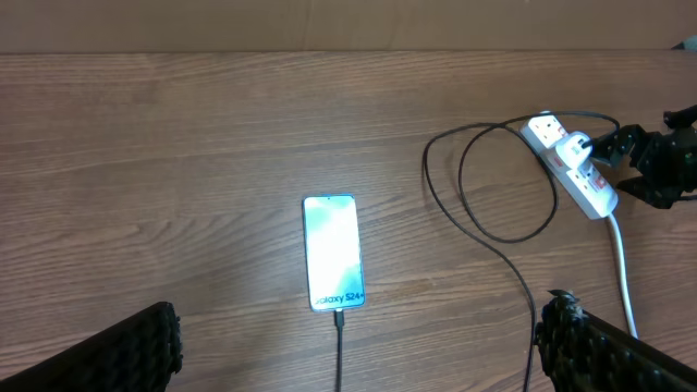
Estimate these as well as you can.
To get to the phone at (330, 216), must the power strip at (555, 143) move right or left in the picture? left
Image-space vertical direction needed to move the power strip at (555, 143) onto the phone at (330, 216): up or down? down
Check this for me: is the phone at (330, 216) narrower than 39 millimetres? Write 1 for yes and 0 for no. 0
